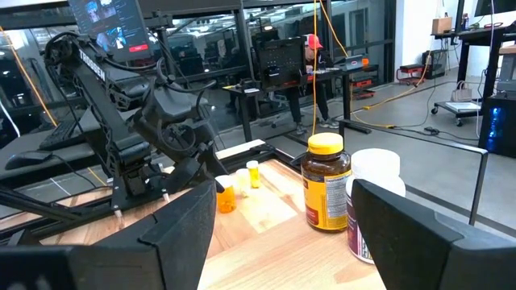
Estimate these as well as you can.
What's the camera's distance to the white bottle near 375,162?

28.6 centimeters

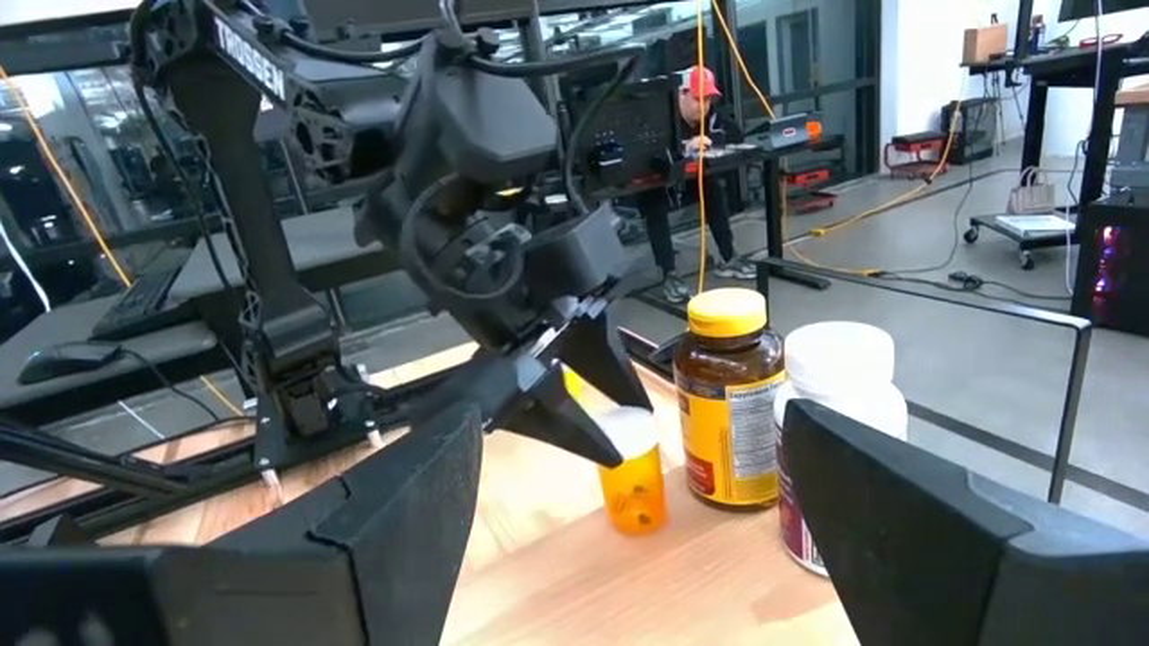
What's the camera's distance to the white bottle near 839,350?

28.6 centimeters

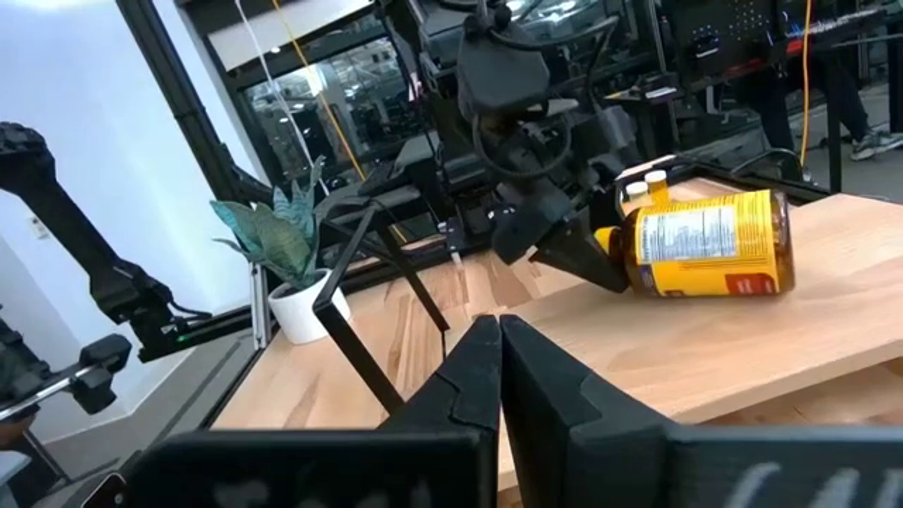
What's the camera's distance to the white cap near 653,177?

62.4 centimeters

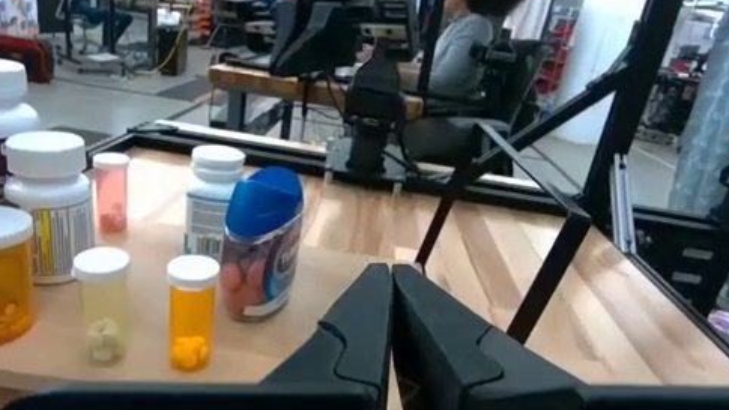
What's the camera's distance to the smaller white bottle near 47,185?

30.0 centimeters

